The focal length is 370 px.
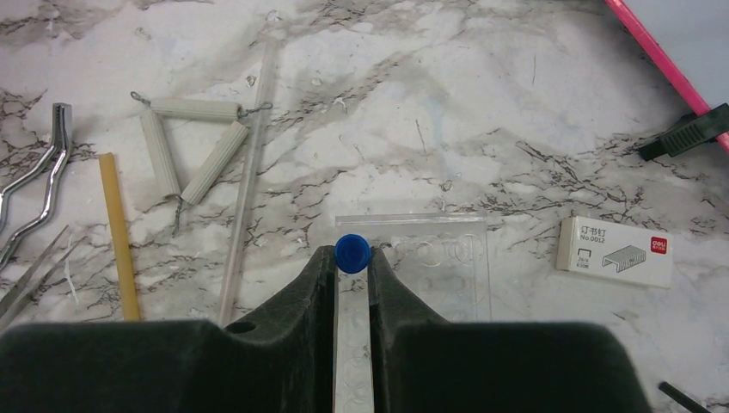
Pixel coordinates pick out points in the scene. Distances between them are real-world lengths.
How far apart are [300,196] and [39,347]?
191 mm

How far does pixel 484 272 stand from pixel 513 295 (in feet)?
0.07

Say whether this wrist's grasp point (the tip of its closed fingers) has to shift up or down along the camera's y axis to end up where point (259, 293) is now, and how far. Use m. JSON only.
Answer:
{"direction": "down", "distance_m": 0.030}

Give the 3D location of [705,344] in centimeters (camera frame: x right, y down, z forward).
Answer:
(19.0, 7.6, 20.7)

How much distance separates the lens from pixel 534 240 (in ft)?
0.71

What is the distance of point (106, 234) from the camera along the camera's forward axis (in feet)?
0.72

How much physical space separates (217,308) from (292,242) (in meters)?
0.06

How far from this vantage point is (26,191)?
225 mm

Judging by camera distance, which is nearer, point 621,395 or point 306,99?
point 621,395

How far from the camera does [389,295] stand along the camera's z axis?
0.305 ft

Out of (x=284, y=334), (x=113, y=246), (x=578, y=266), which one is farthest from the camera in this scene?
(x=113, y=246)

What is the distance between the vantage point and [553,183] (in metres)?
0.22

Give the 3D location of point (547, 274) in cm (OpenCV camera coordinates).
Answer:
(10.4, 3.8, 21.3)

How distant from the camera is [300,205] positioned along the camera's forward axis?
22.1 centimetres

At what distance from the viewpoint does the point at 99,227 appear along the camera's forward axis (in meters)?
0.22

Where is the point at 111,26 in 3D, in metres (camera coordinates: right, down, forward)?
(-0.166, -0.119, 0.239)

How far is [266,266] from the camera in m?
0.22

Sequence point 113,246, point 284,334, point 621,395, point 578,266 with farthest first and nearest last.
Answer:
point 113,246
point 578,266
point 284,334
point 621,395

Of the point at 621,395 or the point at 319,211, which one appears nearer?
the point at 621,395

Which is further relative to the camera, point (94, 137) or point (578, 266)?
point (94, 137)

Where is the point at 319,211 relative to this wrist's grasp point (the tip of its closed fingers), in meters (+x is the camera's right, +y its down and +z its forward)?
(-0.023, -0.018, 0.071)

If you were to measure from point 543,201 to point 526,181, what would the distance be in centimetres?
1.5

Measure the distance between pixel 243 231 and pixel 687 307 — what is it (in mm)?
258

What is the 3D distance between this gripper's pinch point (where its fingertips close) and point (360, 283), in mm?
69

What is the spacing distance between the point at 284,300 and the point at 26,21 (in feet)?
0.95

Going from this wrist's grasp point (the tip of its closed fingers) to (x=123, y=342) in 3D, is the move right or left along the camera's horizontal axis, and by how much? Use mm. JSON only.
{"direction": "left", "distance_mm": 16}

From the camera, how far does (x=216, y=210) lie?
0.727 ft
